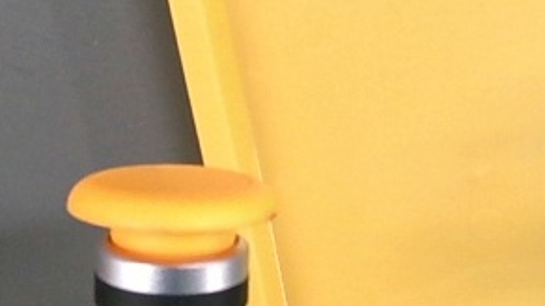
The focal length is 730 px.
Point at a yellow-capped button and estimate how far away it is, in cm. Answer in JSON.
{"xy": [165, 211], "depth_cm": 12.8}
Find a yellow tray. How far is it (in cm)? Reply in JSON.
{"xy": [480, 19], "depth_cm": 33.9}
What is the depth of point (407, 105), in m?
0.347
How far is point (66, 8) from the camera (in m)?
0.333
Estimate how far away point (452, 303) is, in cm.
37.2
